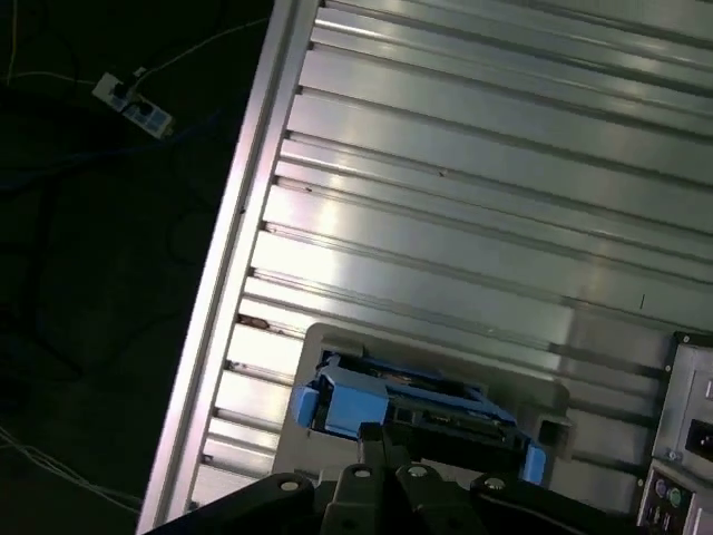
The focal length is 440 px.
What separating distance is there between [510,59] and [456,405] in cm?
29.6

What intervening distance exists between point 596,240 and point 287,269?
0.256 metres

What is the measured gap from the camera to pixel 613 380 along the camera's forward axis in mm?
357

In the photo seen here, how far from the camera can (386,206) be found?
0.372 meters

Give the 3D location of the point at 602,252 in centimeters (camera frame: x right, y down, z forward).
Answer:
(20.4, -1.8, 36.1)

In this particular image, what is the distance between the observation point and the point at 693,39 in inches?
14.38

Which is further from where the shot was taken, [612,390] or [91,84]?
[91,84]

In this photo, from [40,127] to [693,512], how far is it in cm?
155.5

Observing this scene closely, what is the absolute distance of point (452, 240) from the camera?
1.200 feet

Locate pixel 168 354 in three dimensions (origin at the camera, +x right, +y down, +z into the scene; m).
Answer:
(-0.504, 0.220, 1.193)

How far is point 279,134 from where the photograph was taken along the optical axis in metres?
0.371

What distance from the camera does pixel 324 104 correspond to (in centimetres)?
37.4

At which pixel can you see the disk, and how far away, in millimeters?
(411, 405), 213 millimeters

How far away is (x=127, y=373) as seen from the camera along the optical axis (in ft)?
3.920

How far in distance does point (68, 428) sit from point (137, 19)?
115.8 centimetres

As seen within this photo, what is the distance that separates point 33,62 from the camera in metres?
1.239

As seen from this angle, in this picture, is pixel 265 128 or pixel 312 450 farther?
pixel 265 128
